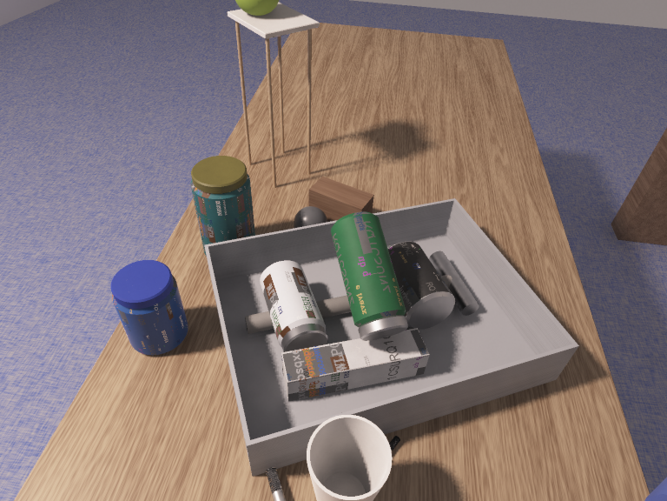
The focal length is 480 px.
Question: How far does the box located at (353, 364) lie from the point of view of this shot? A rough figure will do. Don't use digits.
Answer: fifty-seven centimetres

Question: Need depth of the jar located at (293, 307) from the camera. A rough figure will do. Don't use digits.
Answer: sixty centimetres

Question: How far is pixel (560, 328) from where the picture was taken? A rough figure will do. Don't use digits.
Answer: fifty-nine centimetres

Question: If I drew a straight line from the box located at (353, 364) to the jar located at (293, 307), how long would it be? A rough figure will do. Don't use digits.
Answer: ten centimetres

